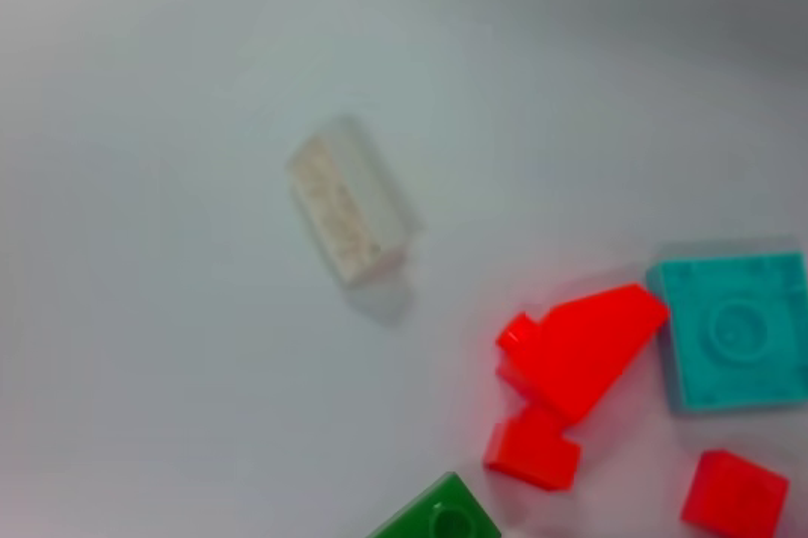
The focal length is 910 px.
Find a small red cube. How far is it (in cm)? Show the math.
Location: (733, 496)
Edges: (720, 535), (752, 462)
Apparent size = √((752 - 720)² + (535 - 462)²) = 80 px
True size ≈ 1.6 cm
Depth = focal length · true size / apparent size = 910 · 1.6 / 80 = 18.2 cm
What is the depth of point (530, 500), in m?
0.192
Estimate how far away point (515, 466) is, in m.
0.185
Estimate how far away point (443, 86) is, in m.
0.219
